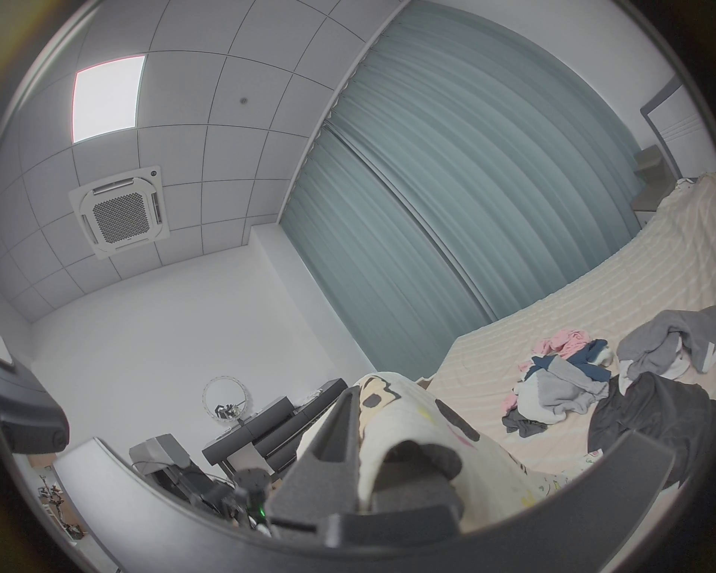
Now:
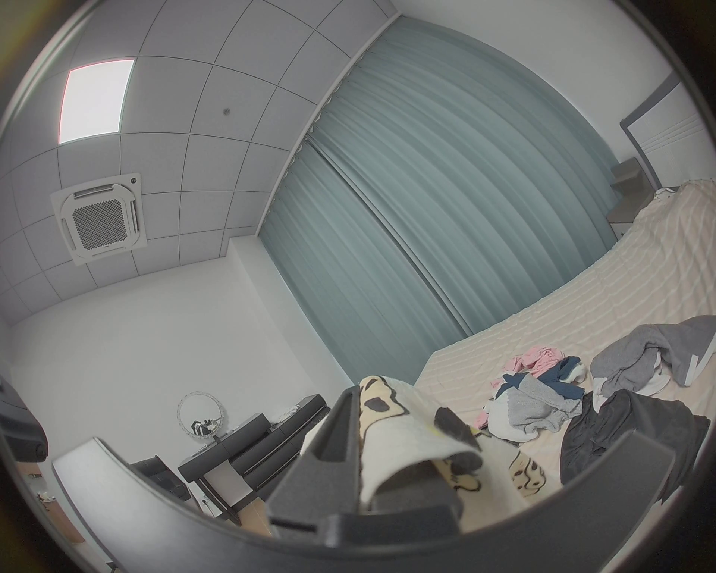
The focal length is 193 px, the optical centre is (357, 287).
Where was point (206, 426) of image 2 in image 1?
[228, 411]
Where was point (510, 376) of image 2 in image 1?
[539, 358]
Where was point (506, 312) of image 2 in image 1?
[531, 298]
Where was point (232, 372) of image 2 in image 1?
[256, 357]
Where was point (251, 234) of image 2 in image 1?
[272, 222]
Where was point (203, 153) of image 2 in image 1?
[222, 143]
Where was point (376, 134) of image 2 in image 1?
[397, 117]
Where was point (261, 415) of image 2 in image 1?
[284, 399]
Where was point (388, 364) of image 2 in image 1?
[410, 349]
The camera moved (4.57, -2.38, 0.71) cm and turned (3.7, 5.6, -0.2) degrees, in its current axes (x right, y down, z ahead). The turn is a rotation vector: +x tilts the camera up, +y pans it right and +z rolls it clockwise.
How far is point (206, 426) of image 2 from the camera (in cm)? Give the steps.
Same point in image 1: (228, 411)
Lens distortion: too large to triangulate
Depth by eye ≈ 136.3 cm
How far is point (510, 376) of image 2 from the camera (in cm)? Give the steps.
Same point in image 1: (539, 358)
Lens distortion: too large to triangulate
Depth by eye ≈ 48.2 cm
